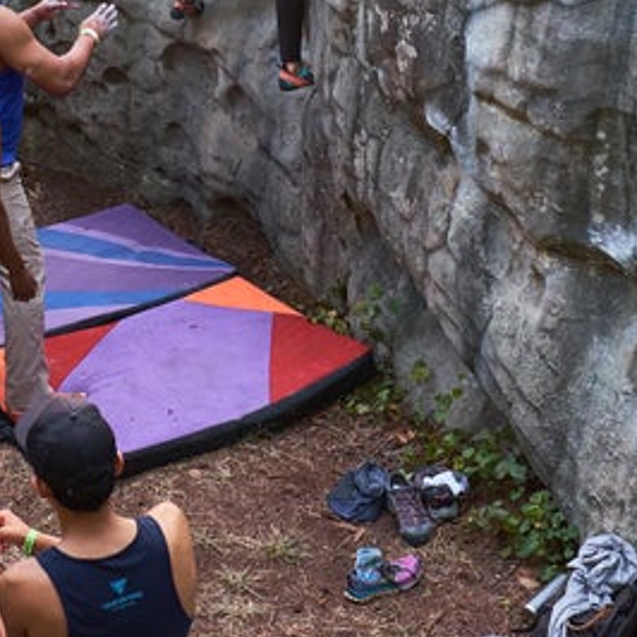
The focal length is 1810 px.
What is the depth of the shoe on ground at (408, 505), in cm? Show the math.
Opposite edges: (393, 473), (423, 544)
Real span ≈ 29.3 cm
Span in the image = √((423 - 393)² + (544 - 473)²) = 77 px
Distance from the camera = focal length · real span / span in the image = 1810 · 29.3 / 77 = 688.7 cm
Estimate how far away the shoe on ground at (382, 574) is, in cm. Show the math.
Opposite edges: (347, 574), (421, 574)
Real span ≈ 26.7 cm
Span in the image = 421 - 347 = 74 px
Distance from the camera = focal length · real span / span in the image = 1810 · 26.7 / 74 = 653.1 cm
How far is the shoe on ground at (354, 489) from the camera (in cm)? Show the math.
Opposite edges: (325, 497), (388, 497)
Real span ≈ 24.1 cm
Span in the image = 388 - 325 = 63 px
Distance from the camera = focal length · real span / span in the image = 1810 · 24.1 / 63 = 692.4 cm
